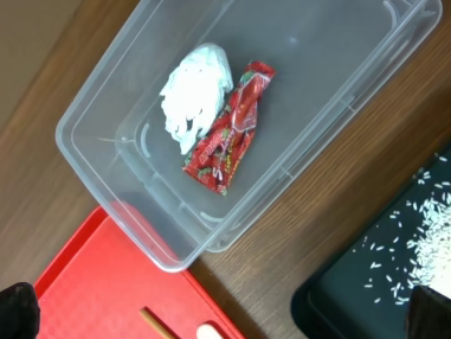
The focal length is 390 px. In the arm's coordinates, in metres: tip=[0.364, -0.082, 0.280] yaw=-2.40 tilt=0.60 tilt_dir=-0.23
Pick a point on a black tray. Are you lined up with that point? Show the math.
Black tray: at (352, 325)
Where the gripper would land if it went straight down: (332, 216)
Gap right in the picture ≈ 0.017 m
Gap up in the picture ≈ -0.100 m
Picture right, in the arm's axes = (cos(yaw), sin(yaw)) = (cos(-2.40), sin(-2.40)) = (-0.737, -0.675)
Picture up, in the arm's axes = (-sin(yaw), cos(yaw)) = (0.675, -0.737)
Move = gap right × picture right + gap up × picture up = 0.017 × (-0.737, -0.675) + (-0.100) × (0.675, -0.737) = (-0.080, 0.062) m
Target = tip + move = (0.364, -0.082) + (-0.080, 0.062) = (0.284, -0.020) m
Length of the move = √((-0.080)² + 0.062²) = 0.101 m
Lined up (within 0.02 m)? 0.101 ≥ 0.02, so no
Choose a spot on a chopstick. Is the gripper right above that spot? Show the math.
Chopstick: at (147, 315)
Where the gripper would land if it went straight down: (332, 216)
Gap right in the picture ≈ -0.201 m
Gap up in the picture ≈ -0.119 m
Picture right, in the arm's axes = (cos(yaw), sin(yaw)) = (cos(-2.40), sin(-2.40)) = (-0.737, -0.675)
Picture up, in the arm's axes = (-sin(yaw), cos(yaw)) = (0.675, -0.737)
Move = gap right × picture right + gap up × picture up = -0.201 × (-0.737, -0.675) + (-0.119) × (0.675, -0.737) = (0.068, 0.223) m
Target = tip + move = (0.364, -0.082) + (0.068, 0.223) = (0.432, 0.141) m
Length of the move = √(0.068² + 0.223²) = 0.233 m
Lined up (within 0.02 m)? 0.233 ≥ 0.02, so no
